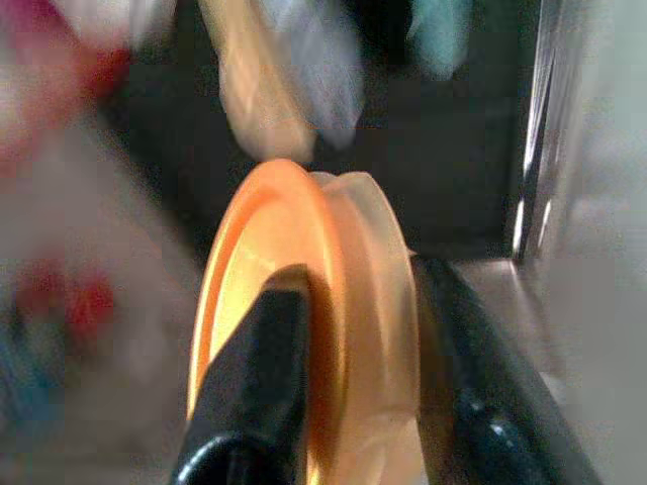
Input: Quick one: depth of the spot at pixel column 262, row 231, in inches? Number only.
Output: 6
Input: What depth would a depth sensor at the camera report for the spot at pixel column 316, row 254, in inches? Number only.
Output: 3
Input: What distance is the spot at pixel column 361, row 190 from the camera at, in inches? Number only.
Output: 4
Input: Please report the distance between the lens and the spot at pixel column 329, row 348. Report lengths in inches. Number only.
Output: 3
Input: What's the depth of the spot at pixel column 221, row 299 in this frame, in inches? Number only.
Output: 8
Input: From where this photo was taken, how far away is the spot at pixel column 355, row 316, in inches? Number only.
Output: 3
